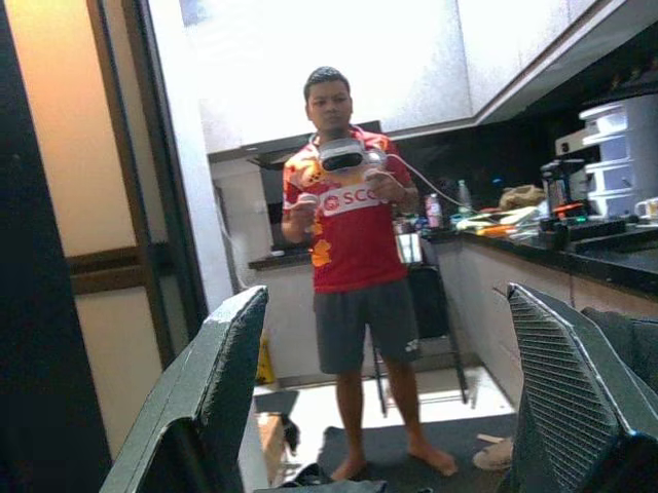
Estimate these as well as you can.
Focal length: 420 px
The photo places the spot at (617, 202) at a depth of 1363 mm.
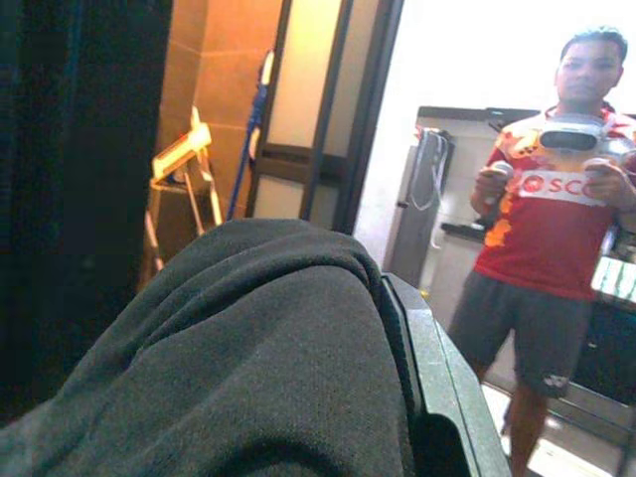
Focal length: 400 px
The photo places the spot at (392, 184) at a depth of 1232 mm.
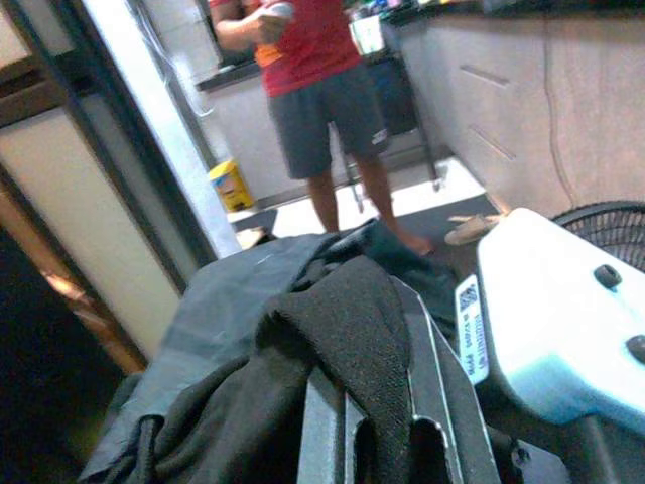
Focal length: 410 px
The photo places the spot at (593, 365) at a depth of 79 mm.
